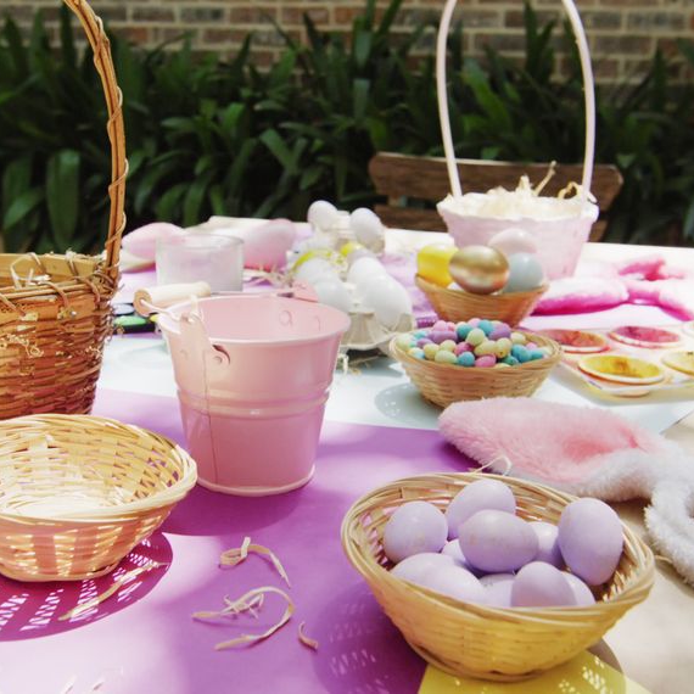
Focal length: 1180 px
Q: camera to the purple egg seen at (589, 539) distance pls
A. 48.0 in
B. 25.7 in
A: B. 25.7 in
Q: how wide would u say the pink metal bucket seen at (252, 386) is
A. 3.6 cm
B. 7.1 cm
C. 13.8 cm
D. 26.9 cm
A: C. 13.8 cm
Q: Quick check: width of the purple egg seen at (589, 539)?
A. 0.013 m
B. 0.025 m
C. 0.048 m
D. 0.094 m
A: C. 0.048 m
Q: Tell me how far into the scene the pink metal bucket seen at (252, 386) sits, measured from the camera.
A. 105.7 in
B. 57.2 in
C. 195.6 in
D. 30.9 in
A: D. 30.9 in
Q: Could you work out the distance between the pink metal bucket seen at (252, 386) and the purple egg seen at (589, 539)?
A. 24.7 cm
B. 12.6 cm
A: A. 24.7 cm
